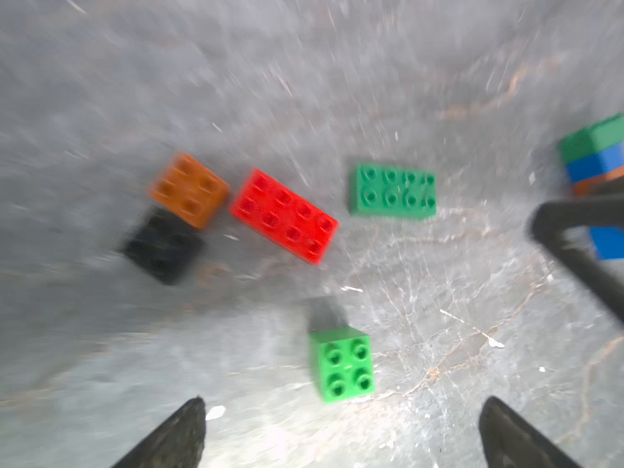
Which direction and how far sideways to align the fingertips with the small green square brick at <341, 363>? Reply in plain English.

0.1 cm to the right to line up with the small green square brick at <341, 363>.

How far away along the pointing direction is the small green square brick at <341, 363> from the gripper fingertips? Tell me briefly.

About 5.7 cm, forward only.

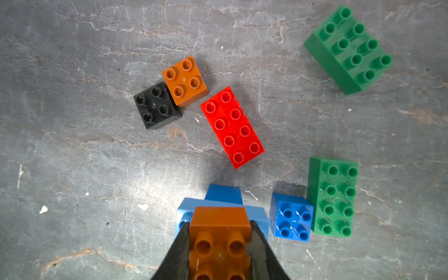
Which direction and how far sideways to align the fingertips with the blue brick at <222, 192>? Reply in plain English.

0.2 cm to the right to line up with the blue brick at <222, 192>.

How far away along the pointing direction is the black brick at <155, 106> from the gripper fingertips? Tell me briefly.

About 7.7 cm, forward only.

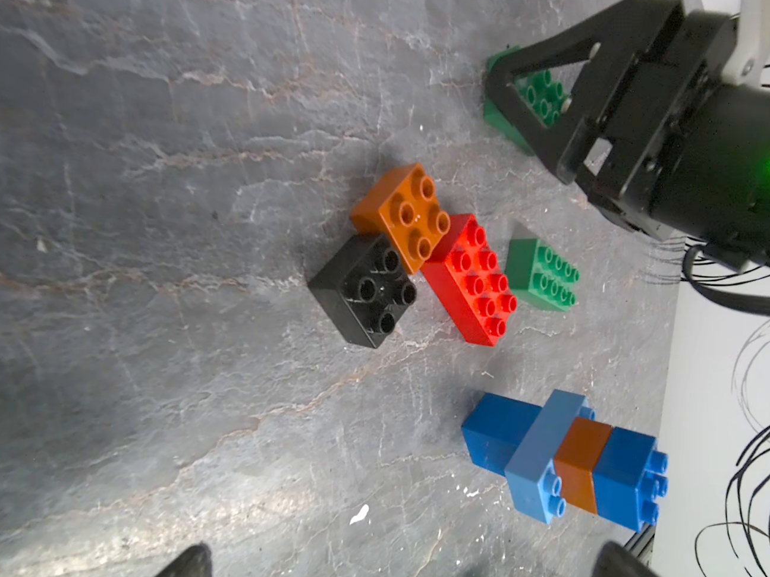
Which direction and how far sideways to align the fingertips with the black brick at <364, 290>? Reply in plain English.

1.3 cm to the left to line up with the black brick at <364, 290>.

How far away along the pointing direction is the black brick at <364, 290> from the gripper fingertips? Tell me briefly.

About 8.1 cm, forward only.

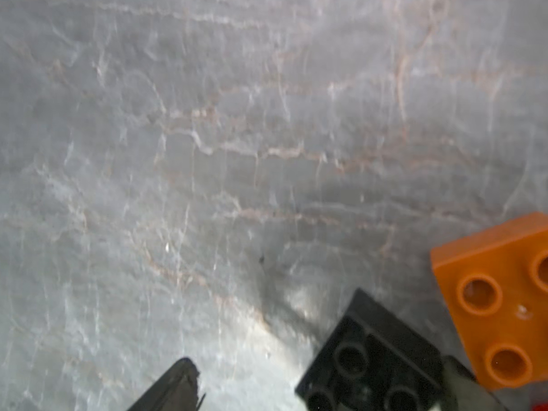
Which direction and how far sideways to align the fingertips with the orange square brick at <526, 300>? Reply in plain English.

4.8 cm to the right to line up with the orange square brick at <526, 300>.

